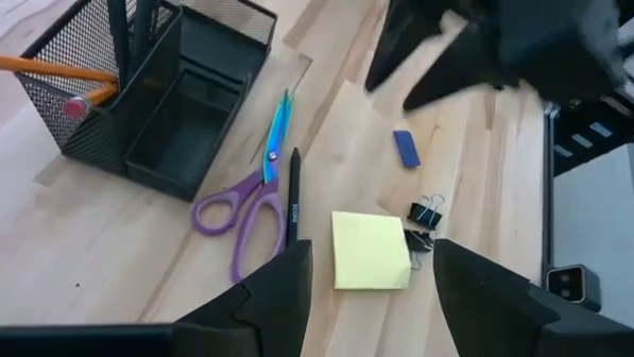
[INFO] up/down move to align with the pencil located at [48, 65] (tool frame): 5.9 centimetres up
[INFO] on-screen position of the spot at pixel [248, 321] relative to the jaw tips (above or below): below
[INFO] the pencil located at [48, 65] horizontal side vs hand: left
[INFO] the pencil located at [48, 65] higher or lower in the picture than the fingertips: higher
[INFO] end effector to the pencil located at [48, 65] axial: 12.2 centimetres
